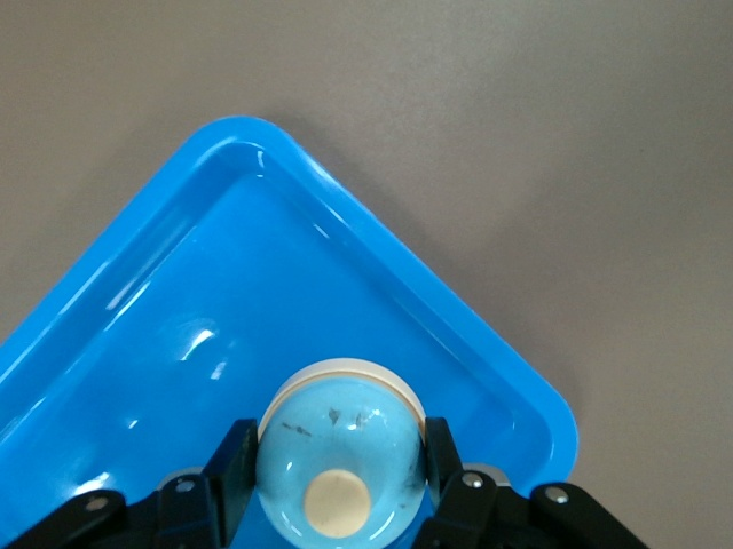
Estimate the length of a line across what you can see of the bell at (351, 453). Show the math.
Real size ≈ 5.3 cm
Edges: (258, 453), (424, 453)
Apparent size = 424 - 258 = 166 px
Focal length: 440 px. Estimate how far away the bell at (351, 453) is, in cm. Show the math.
Depth = focal length × real size / apparent size = 440 × 5.3 / 166 = 14.0 cm
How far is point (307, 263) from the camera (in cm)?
25.4
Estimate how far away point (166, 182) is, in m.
0.220
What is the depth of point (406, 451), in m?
0.135
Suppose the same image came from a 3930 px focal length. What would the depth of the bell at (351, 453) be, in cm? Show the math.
Depth = focal length × real size / apparent size = 3930 × 5.3 / 166 = 125.5 cm
